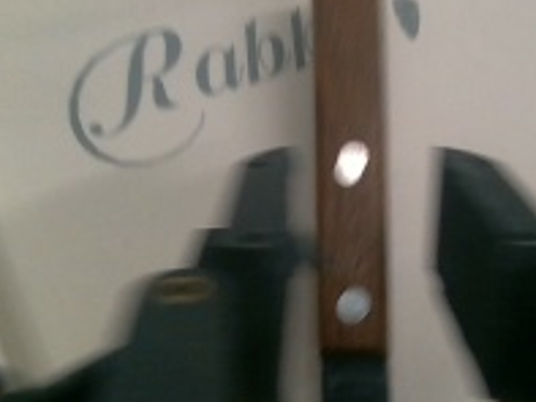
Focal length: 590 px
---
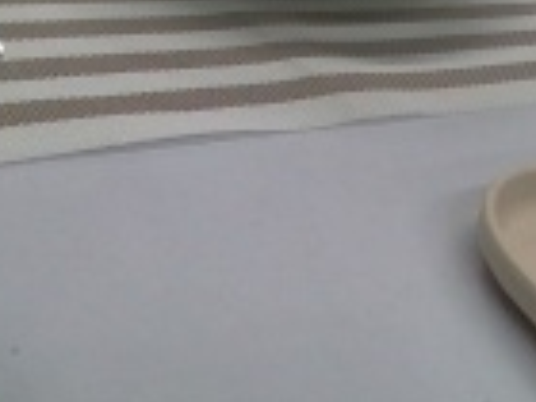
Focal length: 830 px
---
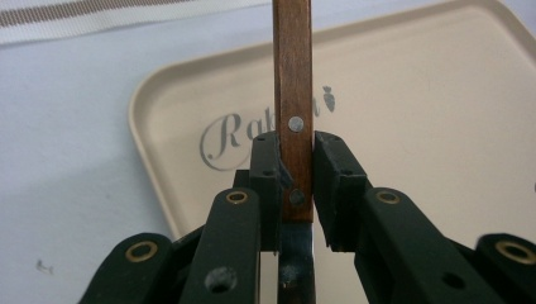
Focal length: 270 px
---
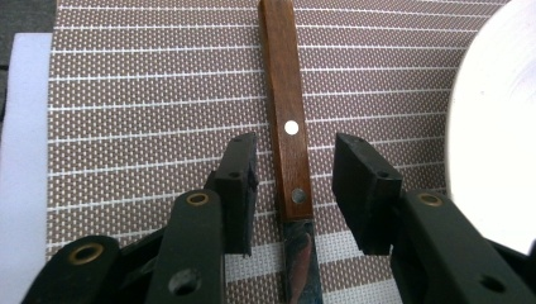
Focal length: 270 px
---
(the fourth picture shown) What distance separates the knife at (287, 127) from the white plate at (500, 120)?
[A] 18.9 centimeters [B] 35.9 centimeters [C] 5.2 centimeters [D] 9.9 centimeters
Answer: [D] 9.9 centimeters
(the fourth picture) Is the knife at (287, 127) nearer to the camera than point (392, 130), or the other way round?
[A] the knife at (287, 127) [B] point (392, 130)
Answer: [A] the knife at (287, 127)
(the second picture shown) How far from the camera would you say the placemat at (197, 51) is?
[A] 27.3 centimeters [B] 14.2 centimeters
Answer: [A] 27.3 centimeters
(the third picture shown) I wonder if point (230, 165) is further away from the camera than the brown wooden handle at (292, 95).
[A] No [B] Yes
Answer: [B] Yes
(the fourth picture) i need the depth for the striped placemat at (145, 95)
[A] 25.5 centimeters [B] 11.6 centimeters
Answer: [B] 11.6 centimeters
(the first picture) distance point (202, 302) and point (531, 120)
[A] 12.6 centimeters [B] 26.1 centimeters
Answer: [A] 12.6 centimeters
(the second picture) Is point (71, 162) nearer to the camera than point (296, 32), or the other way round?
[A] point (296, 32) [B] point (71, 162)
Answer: [B] point (71, 162)
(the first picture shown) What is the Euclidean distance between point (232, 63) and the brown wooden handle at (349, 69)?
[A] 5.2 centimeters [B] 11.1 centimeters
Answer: [A] 5.2 centimeters
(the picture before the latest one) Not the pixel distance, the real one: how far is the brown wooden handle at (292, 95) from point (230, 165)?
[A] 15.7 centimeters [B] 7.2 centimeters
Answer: [B] 7.2 centimeters
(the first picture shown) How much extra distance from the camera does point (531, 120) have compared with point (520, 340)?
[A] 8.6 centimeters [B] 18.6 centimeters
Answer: [A] 8.6 centimeters
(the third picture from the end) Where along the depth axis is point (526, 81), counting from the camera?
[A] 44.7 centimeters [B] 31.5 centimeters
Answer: [B] 31.5 centimeters
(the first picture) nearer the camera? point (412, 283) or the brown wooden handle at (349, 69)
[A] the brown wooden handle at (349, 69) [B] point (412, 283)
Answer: [A] the brown wooden handle at (349, 69)
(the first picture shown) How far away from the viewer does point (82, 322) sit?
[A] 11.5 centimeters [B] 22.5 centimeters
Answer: [A] 11.5 centimeters
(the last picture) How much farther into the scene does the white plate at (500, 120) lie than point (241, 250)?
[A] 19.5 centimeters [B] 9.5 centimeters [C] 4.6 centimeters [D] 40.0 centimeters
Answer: [C] 4.6 centimeters
